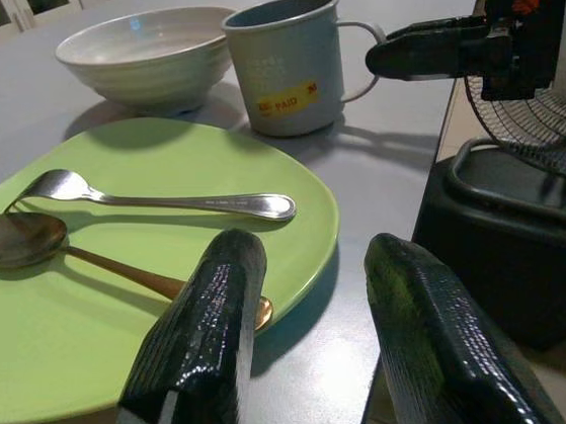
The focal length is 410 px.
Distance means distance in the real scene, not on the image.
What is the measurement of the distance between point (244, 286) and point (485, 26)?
22.2 cm

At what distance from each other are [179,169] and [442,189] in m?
0.686

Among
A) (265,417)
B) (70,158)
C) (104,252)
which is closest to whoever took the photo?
(265,417)

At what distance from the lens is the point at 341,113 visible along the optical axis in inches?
12.00

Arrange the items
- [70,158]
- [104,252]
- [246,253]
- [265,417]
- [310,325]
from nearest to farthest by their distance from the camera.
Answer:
[246,253]
[265,417]
[310,325]
[104,252]
[70,158]

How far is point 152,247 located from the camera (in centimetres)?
20.3

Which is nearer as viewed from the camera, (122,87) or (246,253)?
(246,253)

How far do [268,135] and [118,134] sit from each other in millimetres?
108

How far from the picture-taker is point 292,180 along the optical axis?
232 mm

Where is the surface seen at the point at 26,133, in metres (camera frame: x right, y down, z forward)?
(-0.212, -0.065, 0.336)

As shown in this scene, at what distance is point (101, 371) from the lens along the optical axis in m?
0.144

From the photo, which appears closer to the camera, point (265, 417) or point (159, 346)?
point (159, 346)

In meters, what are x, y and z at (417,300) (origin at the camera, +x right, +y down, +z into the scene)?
(0.023, 0.015, 0.069)

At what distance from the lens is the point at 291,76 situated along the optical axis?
26.5 cm

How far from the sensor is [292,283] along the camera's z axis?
0.537ft

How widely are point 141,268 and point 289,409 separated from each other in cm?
9.6

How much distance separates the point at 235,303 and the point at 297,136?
0.771ft

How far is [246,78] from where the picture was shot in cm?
27.7

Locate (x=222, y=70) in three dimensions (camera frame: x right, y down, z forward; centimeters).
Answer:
(-4.8, -11.1, 32.2)

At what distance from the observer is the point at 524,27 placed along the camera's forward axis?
0.695ft

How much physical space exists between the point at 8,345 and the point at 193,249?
0.084 metres

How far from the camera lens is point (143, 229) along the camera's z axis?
214 millimetres

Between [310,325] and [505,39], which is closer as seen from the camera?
[310,325]
